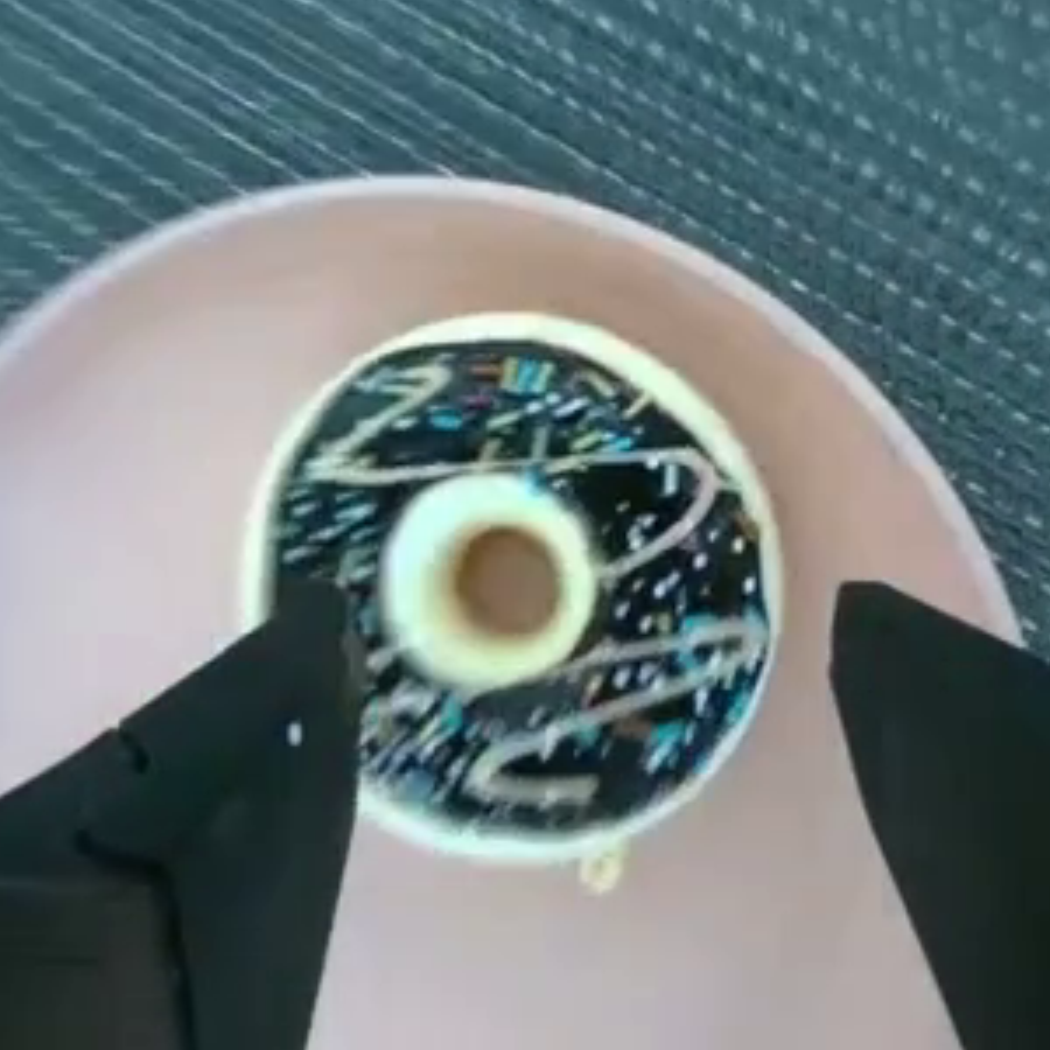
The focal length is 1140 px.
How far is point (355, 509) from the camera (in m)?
0.166
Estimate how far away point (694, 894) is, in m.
0.184
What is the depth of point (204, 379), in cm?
19.5
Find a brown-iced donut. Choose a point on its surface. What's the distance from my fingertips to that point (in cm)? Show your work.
Where the fingertips would meet: pixel (604, 624), depth ≈ 10.9 cm
Brown-iced donut: pixel (505, 582), depth ≈ 16.3 cm
Ahead = object depth − fingertip depth = 16.3 − 10.9 = 5.4 cm
Right of the fingertips ≈ -0.9 cm
Down from the fingertips ≈ 0.3 cm
Straight-line distance = √(ahead² + right² + down²) = √(5.4² + (-0.9)² + 0.3²) = 5.5 cm
